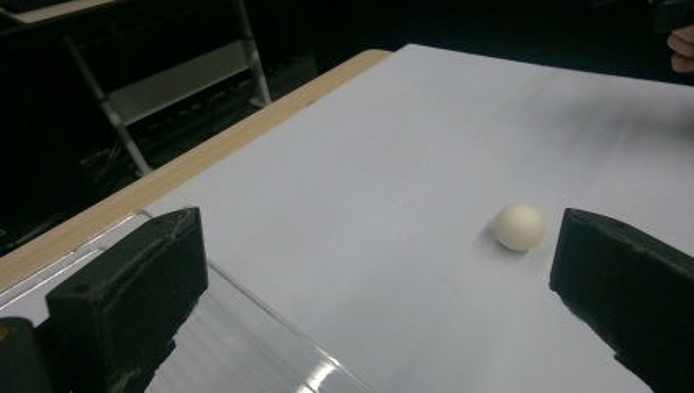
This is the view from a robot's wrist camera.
Farther one, the spot at (377, 351) or the spot at (226, 169)?
Between the spot at (377, 351) and the spot at (226, 169), the one lying at greater depth is the spot at (226, 169).
Between the spot at (45, 249) and the spot at (221, 161), what's the distance?
The real-world distance between the spot at (45, 249) and the spot at (221, 161) is approximately 0.22 m.
If I'm looking through this camera, how far away is the spot at (110, 174)?
Relative to the camera, the spot at (110, 174) sits at a depth of 1.60 m.
Ranking the spot at (221, 161) and the spot at (503, 172) by distance from the camera, which comes out farther?
Seen from the camera, of the spot at (221, 161) and the spot at (503, 172) the further one is the spot at (221, 161).
What's the length of the vector from the spot at (377, 351) to the spot at (110, 174)?
The distance of the spot at (377, 351) from the spot at (110, 174) is about 1.75 m.
